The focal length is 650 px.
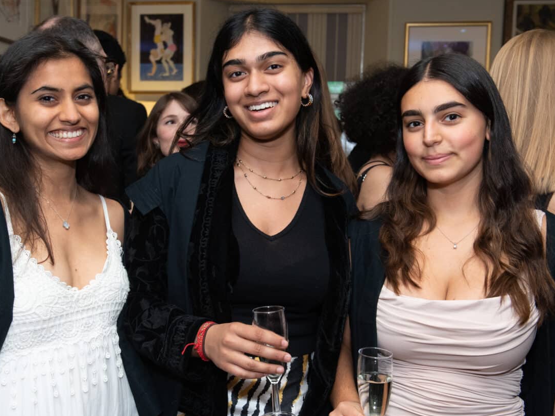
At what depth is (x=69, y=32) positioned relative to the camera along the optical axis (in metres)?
2.57

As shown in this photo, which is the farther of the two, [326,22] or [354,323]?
[326,22]

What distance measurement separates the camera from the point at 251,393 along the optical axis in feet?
5.80

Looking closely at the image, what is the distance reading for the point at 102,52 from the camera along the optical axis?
285cm

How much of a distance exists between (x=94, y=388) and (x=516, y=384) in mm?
1139

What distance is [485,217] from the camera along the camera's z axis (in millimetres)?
1862

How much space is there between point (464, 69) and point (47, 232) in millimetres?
1191

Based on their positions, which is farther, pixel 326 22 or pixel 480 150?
pixel 326 22

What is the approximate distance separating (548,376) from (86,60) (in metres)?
1.55

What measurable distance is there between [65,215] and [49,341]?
1.17ft

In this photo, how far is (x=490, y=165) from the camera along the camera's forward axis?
1871 millimetres

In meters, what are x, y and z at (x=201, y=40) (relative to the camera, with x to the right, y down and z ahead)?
(-0.87, -1.91, 7.35)

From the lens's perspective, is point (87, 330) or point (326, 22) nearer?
point (87, 330)

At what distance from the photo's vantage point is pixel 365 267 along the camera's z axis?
187cm

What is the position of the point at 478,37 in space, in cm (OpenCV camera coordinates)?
(219, -187, 725)

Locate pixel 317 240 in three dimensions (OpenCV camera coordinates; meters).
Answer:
(0.11, 0.09, 1.86)

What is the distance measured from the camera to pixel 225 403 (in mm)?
1726

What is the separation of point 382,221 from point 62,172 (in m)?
0.94

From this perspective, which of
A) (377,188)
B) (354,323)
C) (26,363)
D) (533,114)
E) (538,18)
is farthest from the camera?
(538,18)

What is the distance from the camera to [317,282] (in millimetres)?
1805

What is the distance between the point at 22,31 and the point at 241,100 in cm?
366

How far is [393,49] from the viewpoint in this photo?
24.3 ft

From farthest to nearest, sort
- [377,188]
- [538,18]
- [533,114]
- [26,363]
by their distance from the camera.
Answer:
1. [538,18]
2. [377,188]
3. [533,114]
4. [26,363]
